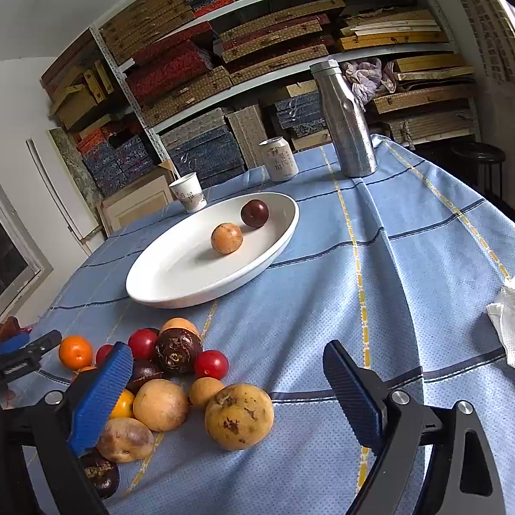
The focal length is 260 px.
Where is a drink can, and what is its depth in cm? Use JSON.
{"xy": [275, 151], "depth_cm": 47.3}
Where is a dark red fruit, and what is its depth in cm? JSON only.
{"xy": [211, 363], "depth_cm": 18.7}
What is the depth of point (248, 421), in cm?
12.6
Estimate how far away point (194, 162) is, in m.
1.400
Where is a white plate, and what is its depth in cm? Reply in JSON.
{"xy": [179, 272], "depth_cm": 36.5}
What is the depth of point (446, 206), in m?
0.214
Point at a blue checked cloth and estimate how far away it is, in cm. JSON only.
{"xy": [432, 250], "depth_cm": 18.7}
